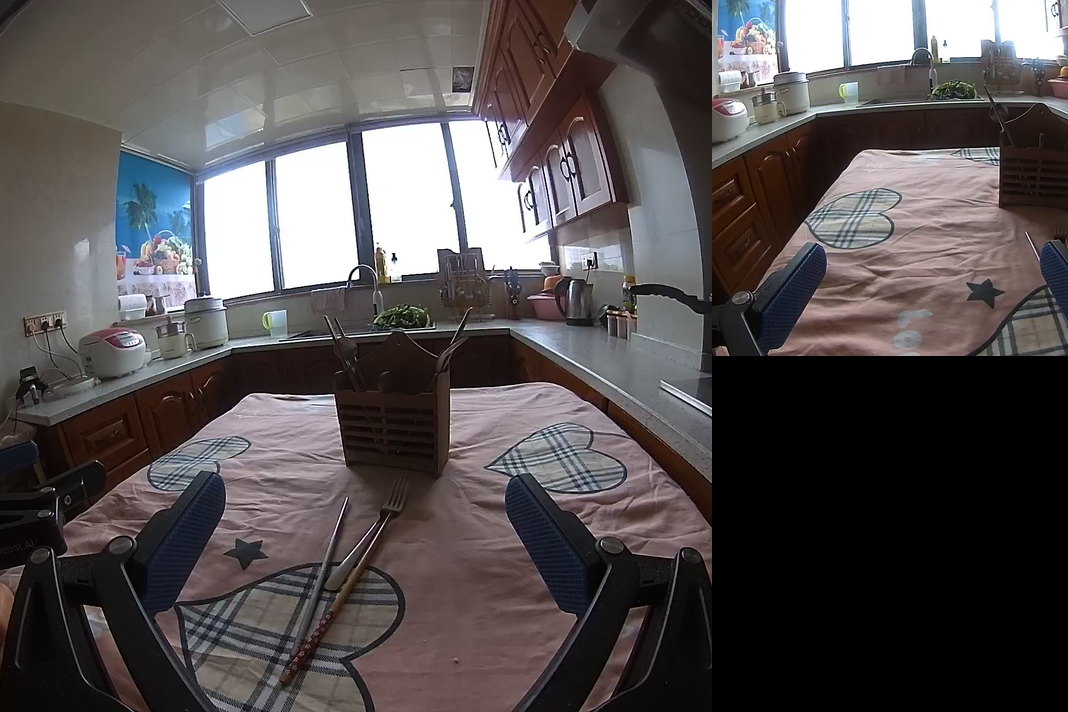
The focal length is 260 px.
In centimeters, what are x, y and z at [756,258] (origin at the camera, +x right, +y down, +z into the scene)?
(-62.6, 36.9, 106.2)

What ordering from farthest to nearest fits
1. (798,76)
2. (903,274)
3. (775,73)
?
1. (775,73)
2. (798,76)
3. (903,274)

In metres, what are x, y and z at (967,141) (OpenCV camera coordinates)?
(0.462, -0.216, 1.512)

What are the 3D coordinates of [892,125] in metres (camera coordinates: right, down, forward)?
(0.012, -0.317, 1.565)

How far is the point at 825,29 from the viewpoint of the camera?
2.112m

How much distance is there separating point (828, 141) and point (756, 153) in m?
0.645

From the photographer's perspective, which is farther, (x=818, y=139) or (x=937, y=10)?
(x=937, y=10)

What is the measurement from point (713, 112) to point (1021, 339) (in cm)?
135.3

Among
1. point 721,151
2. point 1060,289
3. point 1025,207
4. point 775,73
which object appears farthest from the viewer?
point 775,73

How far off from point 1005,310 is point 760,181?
45.82 inches

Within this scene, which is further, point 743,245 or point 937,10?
point 937,10

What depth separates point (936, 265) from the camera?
32.5 centimetres

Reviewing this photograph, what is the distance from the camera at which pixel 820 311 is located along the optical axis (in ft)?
0.895

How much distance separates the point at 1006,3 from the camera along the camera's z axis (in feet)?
5.618

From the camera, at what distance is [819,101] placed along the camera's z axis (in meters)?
2.172

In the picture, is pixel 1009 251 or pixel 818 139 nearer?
pixel 1009 251

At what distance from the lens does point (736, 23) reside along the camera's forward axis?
5.023 feet

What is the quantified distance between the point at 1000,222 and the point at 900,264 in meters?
0.181

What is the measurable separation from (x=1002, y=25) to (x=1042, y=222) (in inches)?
82.38

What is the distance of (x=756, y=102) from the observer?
143.9 cm

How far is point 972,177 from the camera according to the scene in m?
0.572

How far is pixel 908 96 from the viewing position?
6.477 feet

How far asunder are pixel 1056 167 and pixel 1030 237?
0.132 m
